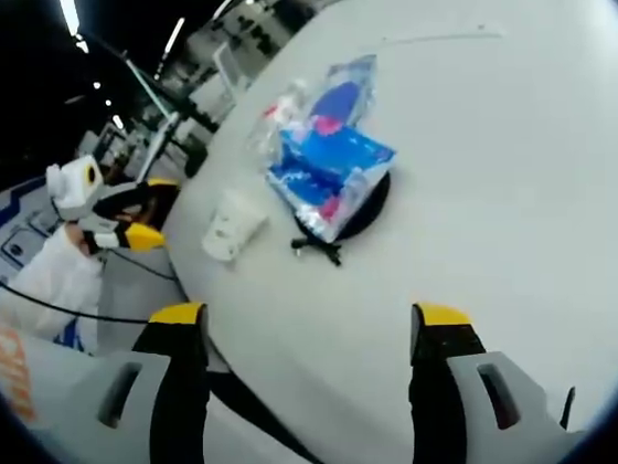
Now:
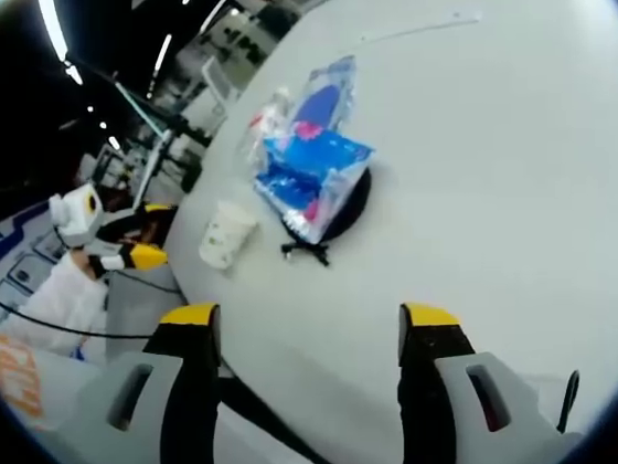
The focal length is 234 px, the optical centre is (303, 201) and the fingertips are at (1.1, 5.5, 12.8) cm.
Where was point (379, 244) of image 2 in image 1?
[394, 248]
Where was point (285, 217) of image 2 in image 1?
[298, 212]
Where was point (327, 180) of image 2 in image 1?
[349, 179]
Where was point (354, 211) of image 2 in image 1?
[371, 212]
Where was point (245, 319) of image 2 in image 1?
[247, 315]
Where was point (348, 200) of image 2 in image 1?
[366, 201]
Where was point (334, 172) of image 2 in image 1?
[358, 172]
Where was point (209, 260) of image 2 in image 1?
[212, 251]
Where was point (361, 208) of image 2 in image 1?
[378, 209]
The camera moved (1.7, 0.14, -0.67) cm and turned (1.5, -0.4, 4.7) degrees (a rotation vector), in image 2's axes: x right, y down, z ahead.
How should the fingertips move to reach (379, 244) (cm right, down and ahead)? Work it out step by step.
Match in image 1: (394, 248)
Lens distortion: too large to triangulate
Depth by eye ≈ 19.0 cm
Right of the camera ≈ 6.4 cm
Down from the camera ≈ 3.7 cm
Offset = (right, down, depth) - fingertips = (6.4, 3.7, 19.0) - (1.1, 5.5, 12.8) = (5.3, -1.8, 6.2) cm
Would closing now pinch that exact spot? no
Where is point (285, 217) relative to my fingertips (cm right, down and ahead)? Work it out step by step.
Match in image 1: (298, 212)
Lens distortion: small
With the camera's turn undone = (298, 212) rotated by (-1.5, 0.4, -4.7) degrees = (301, 218)
Parallax in x = 301 - 285 = 16 px
Pixels from centre = 301 - 303 = -2 px
Depth = (focal length * move right - pixels from centre * move ahead) / parallax = (234 * 1.7 - (-2) * (-0.67)) / 16 = (397.8 - 1.34) / 16 = 396.46 / 16 = 24.8 cm
Right of the camera = (x - centre x) * depth / focal length = (285 - 303) * 24.8 / 234 = -1.9 cm
Down from the camera = (y - centre y) * depth / focal length = (217 - 201) * 24.8 / 234 = 1.7 cm
Offset = (right, down, depth) - fingertips = (-1.9, 1.7, 24.8) - (1.1, 5.5, 12.8) = (-3.0, -3.8, 12.0) cm
Would closing now pinch that exact spot? no
